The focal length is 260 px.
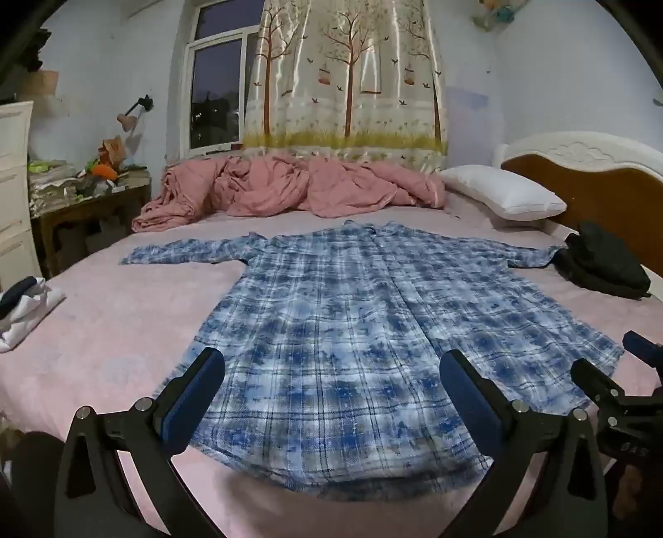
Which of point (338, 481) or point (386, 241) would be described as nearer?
point (338, 481)

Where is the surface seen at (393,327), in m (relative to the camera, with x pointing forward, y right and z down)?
(0.248, 0.065, 0.051)

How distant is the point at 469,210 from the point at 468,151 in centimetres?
89.1

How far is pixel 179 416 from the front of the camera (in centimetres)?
6.3

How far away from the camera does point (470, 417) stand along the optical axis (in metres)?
0.072

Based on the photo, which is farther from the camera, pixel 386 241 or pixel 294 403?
pixel 386 241

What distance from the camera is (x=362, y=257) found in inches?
15.68

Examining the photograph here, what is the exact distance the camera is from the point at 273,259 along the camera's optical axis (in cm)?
38.9

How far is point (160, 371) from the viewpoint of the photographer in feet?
0.667

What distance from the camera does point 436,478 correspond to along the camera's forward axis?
0.113 meters

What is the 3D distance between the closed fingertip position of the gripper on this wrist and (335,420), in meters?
0.072

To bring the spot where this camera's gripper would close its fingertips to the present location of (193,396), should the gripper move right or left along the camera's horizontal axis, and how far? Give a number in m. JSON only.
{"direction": "left", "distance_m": 0.047}

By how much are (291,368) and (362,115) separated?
1400 mm

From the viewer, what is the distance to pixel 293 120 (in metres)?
1.201

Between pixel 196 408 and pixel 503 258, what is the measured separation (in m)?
0.484

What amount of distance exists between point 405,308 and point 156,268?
426 millimetres

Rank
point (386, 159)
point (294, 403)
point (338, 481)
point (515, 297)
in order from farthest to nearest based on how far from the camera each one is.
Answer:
point (386, 159) > point (515, 297) > point (294, 403) > point (338, 481)

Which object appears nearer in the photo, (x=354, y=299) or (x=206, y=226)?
(x=354, y=299)

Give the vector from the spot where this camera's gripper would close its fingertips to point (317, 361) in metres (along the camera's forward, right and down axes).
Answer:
(0.079, -0.010, 0.037)

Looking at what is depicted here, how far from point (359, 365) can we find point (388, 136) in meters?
1.320

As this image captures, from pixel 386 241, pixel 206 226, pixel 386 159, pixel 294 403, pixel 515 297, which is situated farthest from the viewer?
pixel 386 159

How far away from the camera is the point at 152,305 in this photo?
0.299 meters

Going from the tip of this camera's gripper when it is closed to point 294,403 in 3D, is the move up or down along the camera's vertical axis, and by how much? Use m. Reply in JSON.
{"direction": "down", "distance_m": 0.058}

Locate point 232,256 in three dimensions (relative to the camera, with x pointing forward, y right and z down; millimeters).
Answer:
(404, -161, -35)

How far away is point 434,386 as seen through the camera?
0.589 ft

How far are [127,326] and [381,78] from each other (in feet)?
4.927

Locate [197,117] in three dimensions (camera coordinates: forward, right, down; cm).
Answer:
(137.7, -93.1, -113.2)
